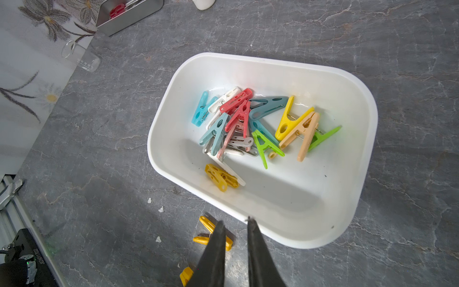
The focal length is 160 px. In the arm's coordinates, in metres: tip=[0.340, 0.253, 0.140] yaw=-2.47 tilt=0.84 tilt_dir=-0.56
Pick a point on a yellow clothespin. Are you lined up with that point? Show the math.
Yellow clothespin: at (199, 239)
Spot straight below the gripper: (263, 214)
Gap right in the image ≈ -0.094 m
Gap up in the image ≈ -0.036 m
Image right, in the arm's axes = (cos(yaw), sin(yaw)) = (cos(-2.47), sin(-2.47)) = (-0.783, -0.622)
Image up, in the arm's axes = (-sin(yaw), cos(yaw)) = (0.622, -0.783)
Move = gap right * image right + gap up * image up = -0.094 * (-0.783, -0.622) + (-0.036) * (0.622, -0.783) = (0.051, 0.087) m
Target = tip + move = (0.340, 0.253) + (0.051, 0.087) = (0.391, 0.340) m
Length of the move = sqrt(0.051^2 + 0.087^2) = 0.101 m
Lined up (within 0.02 m)? 0.101 >= 0.02, so no
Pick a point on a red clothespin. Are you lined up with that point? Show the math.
Red clothespin: at (246, 95)
Spot straight below the gripper: (263, 214)
Gap right in the image ≈ -0.020 m
Gap up in the image ≈ 0.152 m
Image right, in the arm's axes = (cos(yaw), sin(yaw)) = (cos(-2.47), sin(-2.47)) = (-0.783, -0.622)
Image up, in the arm's axes = (-sin(yaw), cos(yaw)) = (0.622, -0.783)
Move = gap right * image right + gap up * image up = -0.020 * (-0.783, -0.622) + 0.152 * (0.622, -0.783) = (0.110, -0.107) m
Target = tip + move = (0.340, 0.253) + (0.110, -0.107) = (0.450, 0.146) m
Length of the move = sqrt(0.110^2 + (-0.107)^2) = 0.153 m
Lined up (within 0.02 m)? 0.153 >= 0.02, so no
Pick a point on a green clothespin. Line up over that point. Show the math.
Green clothespin: at (268, 145)
Spot straight below the gripper: (263, 214)
Gap right in the image ≈ 0.009 m
Gap up in the image ≈ 0.077 m
Image right, in the arm's axes = (cos(yaw), sin(yaw)) = (cos(-2.47), sin(-2.47)) = (-0.783, -0.622)
Image up, in the arm's axes = (-sin(yaw), cos(yaw)) = (0.622, -0.783)
Move = gap right * image right + gap up * image up = 0.009 * (-0.783, -0.622) + 0.077 * (0.622, -0.783) = (0.041, -0.066) m
Target = tip + move = (0.340, 0.253) + (0.041, -0.066) = (0.381, 0.187) m
Length of the move = sqrt(0.041^2 + (-0.066)^2) = 0.078 m
Already lined up (within 0.02 m)? 0.078 >= 0.02, so no
